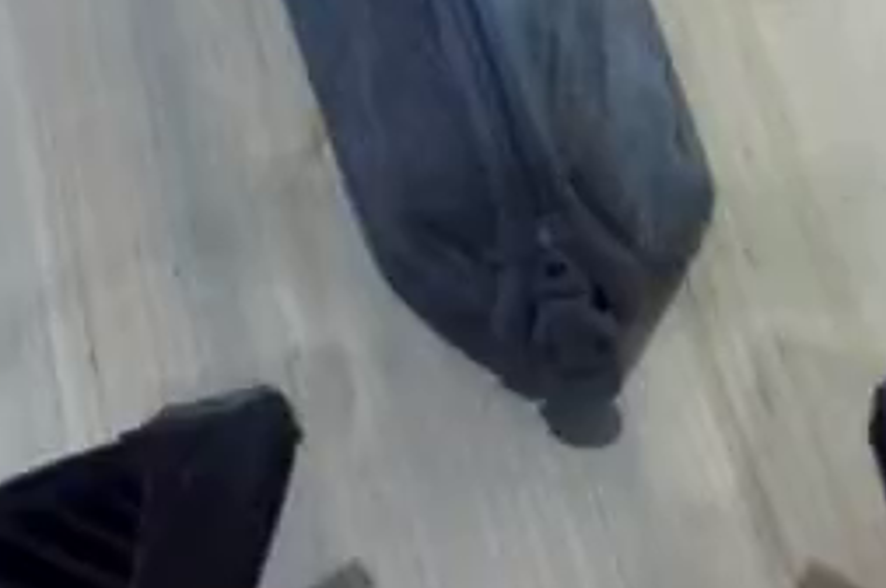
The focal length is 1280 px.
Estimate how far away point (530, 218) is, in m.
0.250
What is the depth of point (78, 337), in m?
0.302
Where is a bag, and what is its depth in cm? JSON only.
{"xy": [450, 1], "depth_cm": 23.7}
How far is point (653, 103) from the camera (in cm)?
28.2
